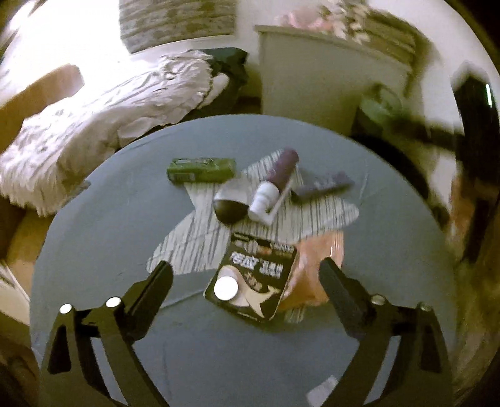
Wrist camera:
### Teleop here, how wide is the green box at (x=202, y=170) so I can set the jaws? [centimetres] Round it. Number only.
3

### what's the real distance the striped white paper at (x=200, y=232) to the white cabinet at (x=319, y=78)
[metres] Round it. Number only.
0.64

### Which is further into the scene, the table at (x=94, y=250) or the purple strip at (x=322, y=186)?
purple strip

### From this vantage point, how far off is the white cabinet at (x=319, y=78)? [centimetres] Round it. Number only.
51

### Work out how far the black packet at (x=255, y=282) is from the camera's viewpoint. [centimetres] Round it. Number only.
14

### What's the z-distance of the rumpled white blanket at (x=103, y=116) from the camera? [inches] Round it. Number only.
14

